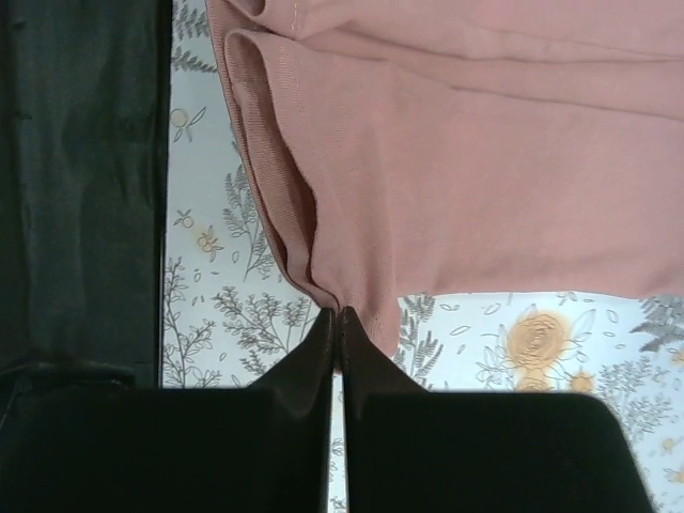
camera proximity the spot at column 633, row 280 vs the spot at column 20, row 37: The spot at column 20, row 37.
camera proximity the spot at column 447, row 339 vs the spot at column 368, row 152: The spot at column 368, row 152.
the spot at column 20, row 320 depth estimate: 22.0 cm.
the spot at column 500, row 228 distance from lens: 24.5 cm.
